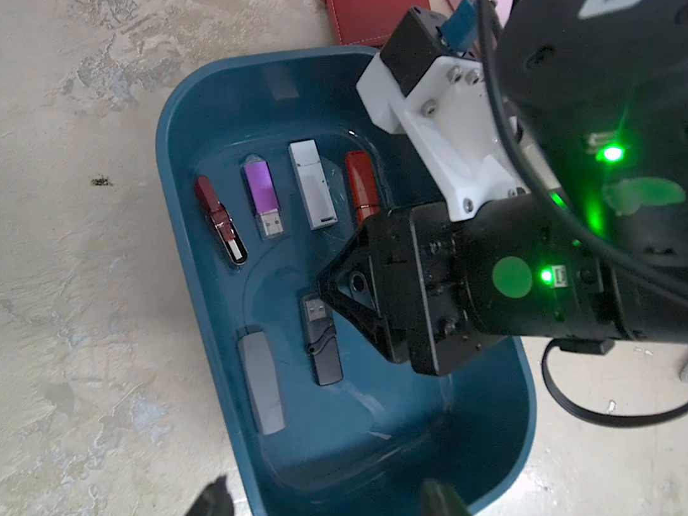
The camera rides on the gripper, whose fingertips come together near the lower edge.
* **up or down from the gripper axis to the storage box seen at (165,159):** up
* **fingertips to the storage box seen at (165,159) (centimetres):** 16.9
